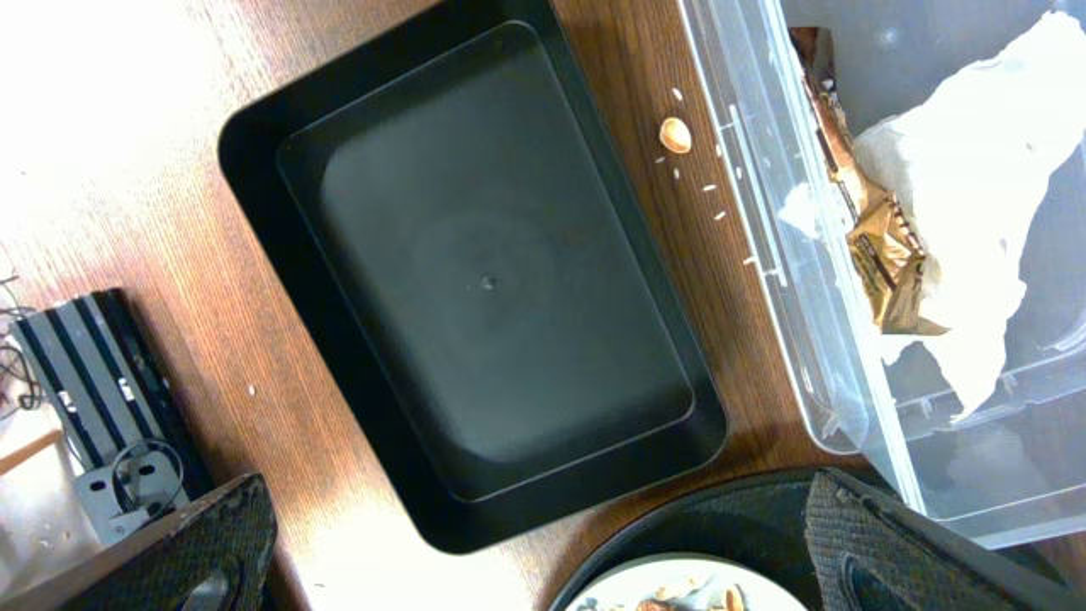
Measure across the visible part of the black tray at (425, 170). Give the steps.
True size ≈ 27.5 cm
Edge pixels: (367, 43), (572, 511)
Size in the image = √((572 - 367)² + (511 - 43)²) = 511 px
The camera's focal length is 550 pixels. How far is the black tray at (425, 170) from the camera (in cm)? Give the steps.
Distance = focal length · true size / size in the image = 550 · 27.5 / 511 = 29.6 cm
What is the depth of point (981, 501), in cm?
25.7
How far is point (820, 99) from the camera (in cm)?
26.7
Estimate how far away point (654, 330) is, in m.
0.33
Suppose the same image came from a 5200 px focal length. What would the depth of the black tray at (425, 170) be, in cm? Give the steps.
Distance = focal length · true size / size in the image = 5200 · 27.5 / 511 = 279.8 cm
